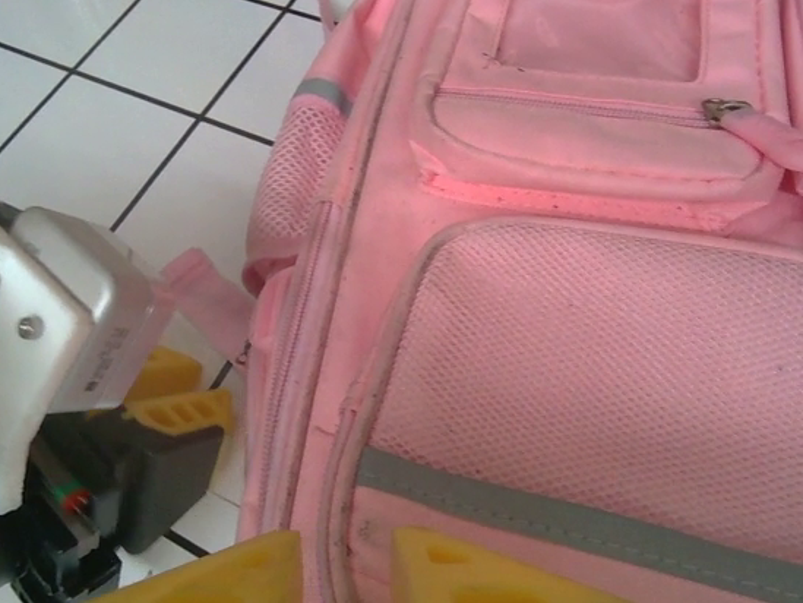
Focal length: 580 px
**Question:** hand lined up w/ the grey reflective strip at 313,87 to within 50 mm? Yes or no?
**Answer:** no

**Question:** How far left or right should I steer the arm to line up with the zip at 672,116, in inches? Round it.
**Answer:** right by 4 in

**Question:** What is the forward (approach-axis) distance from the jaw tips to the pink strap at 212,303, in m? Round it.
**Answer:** 0.19 m

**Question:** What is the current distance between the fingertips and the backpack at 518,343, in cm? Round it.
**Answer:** 7 cm

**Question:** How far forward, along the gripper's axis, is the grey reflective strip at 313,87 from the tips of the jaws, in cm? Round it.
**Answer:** 21 cm

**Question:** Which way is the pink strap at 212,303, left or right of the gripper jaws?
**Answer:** left

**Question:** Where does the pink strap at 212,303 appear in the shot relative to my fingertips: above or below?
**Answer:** above

